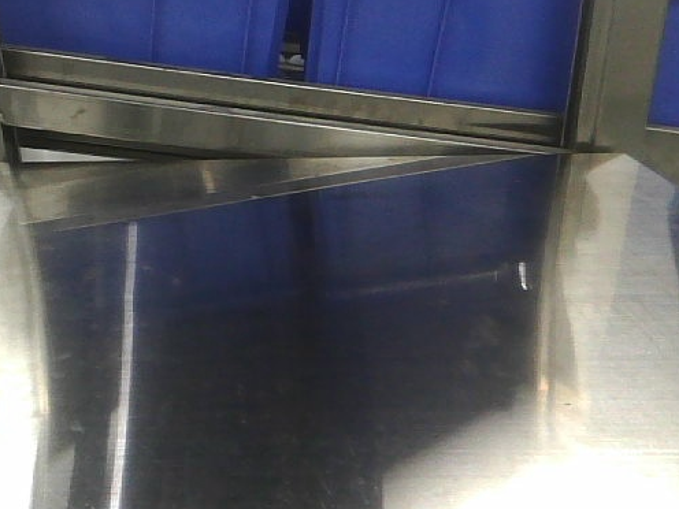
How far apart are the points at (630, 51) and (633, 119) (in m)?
0.07
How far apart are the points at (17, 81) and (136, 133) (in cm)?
13.6
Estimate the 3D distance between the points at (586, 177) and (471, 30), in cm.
19.2
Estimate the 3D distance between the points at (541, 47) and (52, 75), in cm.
51.0
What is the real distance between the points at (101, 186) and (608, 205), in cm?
51.3
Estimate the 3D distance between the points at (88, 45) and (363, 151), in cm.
32.5
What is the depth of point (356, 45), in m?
0.71
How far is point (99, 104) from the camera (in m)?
0.66
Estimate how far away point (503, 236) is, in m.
0.78
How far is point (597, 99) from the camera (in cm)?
65.1
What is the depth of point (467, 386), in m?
0.32
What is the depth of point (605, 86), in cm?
64.5
